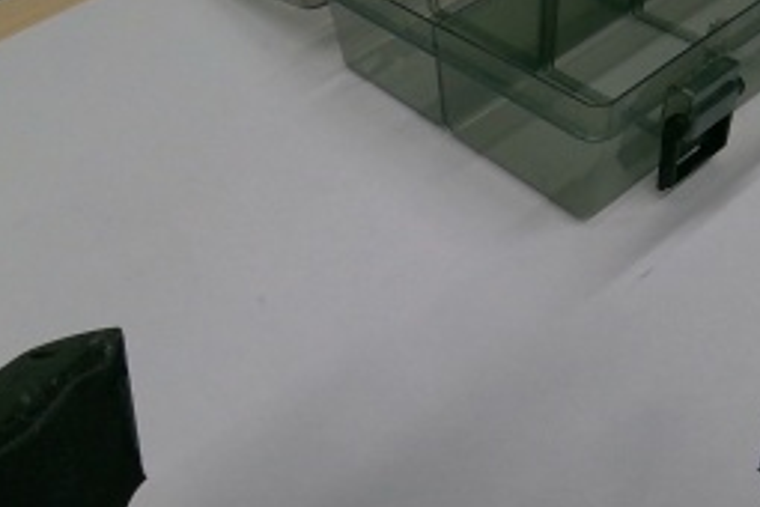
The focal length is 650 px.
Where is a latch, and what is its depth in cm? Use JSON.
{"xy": [701, 102], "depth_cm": 17.3}
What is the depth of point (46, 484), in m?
0.070
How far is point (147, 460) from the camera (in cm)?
16.9
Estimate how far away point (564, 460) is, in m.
0.154
